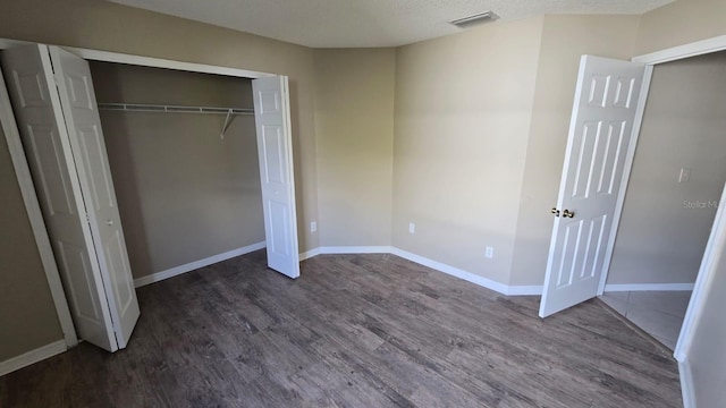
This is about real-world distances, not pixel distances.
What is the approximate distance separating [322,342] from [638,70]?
10.8ft

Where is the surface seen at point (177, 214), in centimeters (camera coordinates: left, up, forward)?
(204, -12, 336)

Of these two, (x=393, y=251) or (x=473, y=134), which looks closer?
(x=473, y=134)

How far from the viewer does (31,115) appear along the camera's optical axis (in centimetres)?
186

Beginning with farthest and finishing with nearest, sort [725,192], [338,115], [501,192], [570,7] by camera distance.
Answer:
1. [338,115]
2. [501,192]
3. [570,7]
4. [725,192]

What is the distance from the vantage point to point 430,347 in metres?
2.31

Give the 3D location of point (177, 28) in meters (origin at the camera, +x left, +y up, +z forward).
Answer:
(1.51, 1.43, 2.49)

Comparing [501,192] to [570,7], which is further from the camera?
[501,192]

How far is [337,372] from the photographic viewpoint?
6.84 ft

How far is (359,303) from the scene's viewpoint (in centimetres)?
289

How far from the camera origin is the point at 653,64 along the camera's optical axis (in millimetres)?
2426

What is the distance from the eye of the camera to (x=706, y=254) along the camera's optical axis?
195 cm

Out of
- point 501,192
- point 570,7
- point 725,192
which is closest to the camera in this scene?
point 725,192

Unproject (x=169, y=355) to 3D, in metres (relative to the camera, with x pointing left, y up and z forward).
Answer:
(1.40, -1.10, 2.22)

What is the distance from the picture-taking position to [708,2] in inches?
77.0

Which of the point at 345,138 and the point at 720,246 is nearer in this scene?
the point at 720,246

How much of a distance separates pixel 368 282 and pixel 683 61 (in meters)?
3.36

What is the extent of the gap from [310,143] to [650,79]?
3.21 m

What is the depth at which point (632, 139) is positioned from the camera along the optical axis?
8.68 ft

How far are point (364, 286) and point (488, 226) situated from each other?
1.40 m

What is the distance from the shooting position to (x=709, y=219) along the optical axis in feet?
9.29

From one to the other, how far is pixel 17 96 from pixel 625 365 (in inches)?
170

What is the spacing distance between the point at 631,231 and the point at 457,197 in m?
1.60
